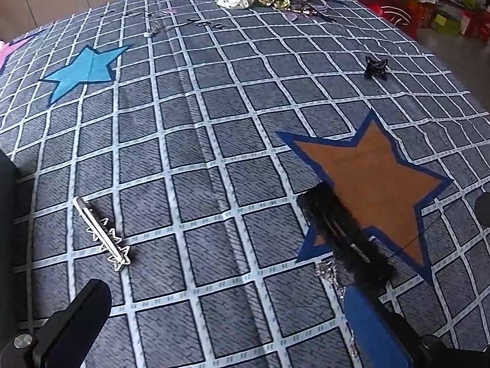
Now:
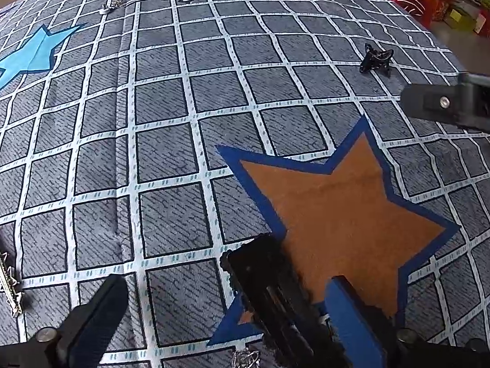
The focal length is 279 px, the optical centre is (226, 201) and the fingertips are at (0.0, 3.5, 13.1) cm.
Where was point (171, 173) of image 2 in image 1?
[247, 151]
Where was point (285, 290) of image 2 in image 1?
[342, 221]
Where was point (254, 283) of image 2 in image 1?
[321, 215]
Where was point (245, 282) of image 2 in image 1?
[316, 214]
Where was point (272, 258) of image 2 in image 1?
[330, 200]
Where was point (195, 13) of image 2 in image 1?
[230, 37]
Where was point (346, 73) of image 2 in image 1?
[354, 79]
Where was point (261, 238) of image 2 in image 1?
[319, 186]
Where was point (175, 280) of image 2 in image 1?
[265, 219]
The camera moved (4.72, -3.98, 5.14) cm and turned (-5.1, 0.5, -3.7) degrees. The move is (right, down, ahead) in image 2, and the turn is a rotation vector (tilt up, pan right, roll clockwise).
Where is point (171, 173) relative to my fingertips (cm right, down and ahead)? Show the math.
In image 1: (247, 151)
Lens distortion: small
Corrected for the turn = (247, 151) rotated by (5.1, -0.5, 3.7) degrees = (249, 126)
Disparity in x = 249 − 171 = 78 px
Pixels from centre = 249 − 226 = 23 px
Depth = (focal length × move right − pixels from centre × move ahead) ÷ disparity = (279 × 4.72 − 23 × 5.14) ÷ 78 = (1316.88 − 118.22) ÷ 78 = 1198.66 ÷ 78 = 15.4 cm
Right of the camera = (x − centre x) × depth ÷ focal length = (171 − 226) × 15.4 ÷ 279 = -3.0 cm
Down from the camera = (y − centre y) × depth ÷ focal length = (173 − 201) × 15.4 ÷ 279 = -1.5 cm
From the fingertips = (right, down, depth) − fingertips = (-3.0, -1.5, 15.4) − (0.0, 3.5, 13.1) = (-3.0, -5.0, 2.3) cm
If I closed now, would that point be between the fingertips? no
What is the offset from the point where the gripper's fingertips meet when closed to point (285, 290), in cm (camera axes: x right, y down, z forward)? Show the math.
In image 1: (342, 221)
Lens distortion: small
Corrected for the turn = (342, 221) rotated by (5.1, -0.5, 3.7) degrees = (338, 203)
Disparity in y = 203 − 290 = -87 px
Pixels from centre = 203 − 201 = 2 px
Depth = (focal length × move down − pixels from centre × move ahead) ÷ disparity = (279 × (-3.98) − 2 × 5.14) ÷ (-87) = (-1110.42 − 10.28) ÷ (-87) = -1120.7 ÷ (-87) = 12.9 cm
Right of the camera ≈ 2.9 cm
Down from the camera ≈ 4.3 cm
From the fingertips = (right, down, depth) − fingertips = (2.9, 4.3, 12.9) − (0.0, 3.5, 13.1) = (2.9, 0.8, -0.2) cm
If I closed now, would that point be between the fingertips? maybe
